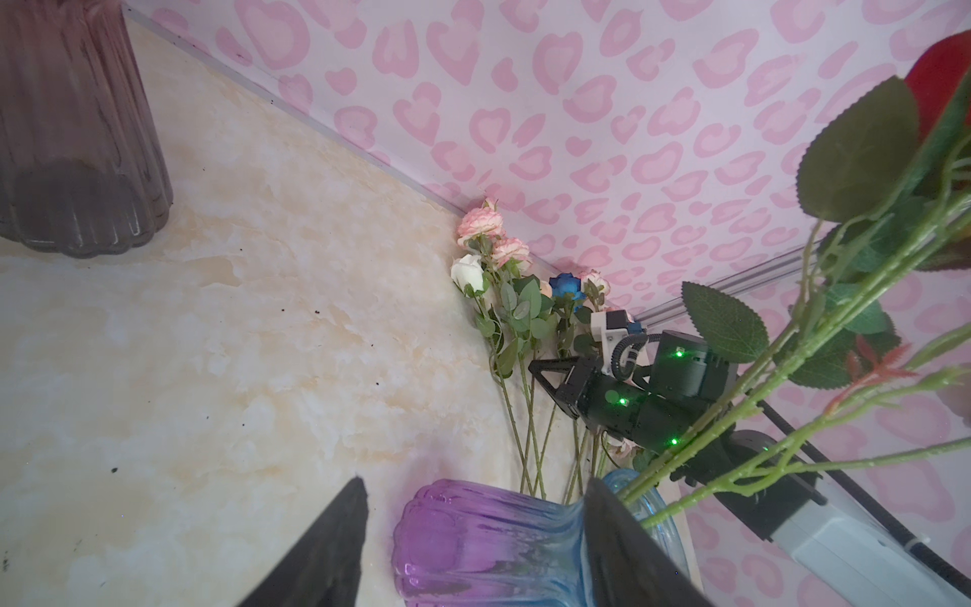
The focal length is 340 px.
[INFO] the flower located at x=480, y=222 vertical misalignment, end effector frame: down: 40 millimeters
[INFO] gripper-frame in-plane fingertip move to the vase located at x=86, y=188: left: 243 millimeters, up: 52 millimeters
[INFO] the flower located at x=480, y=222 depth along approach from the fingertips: 446 millimeters
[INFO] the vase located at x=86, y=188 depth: 216 millimeters
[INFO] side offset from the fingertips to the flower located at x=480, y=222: right: 18 millimeters
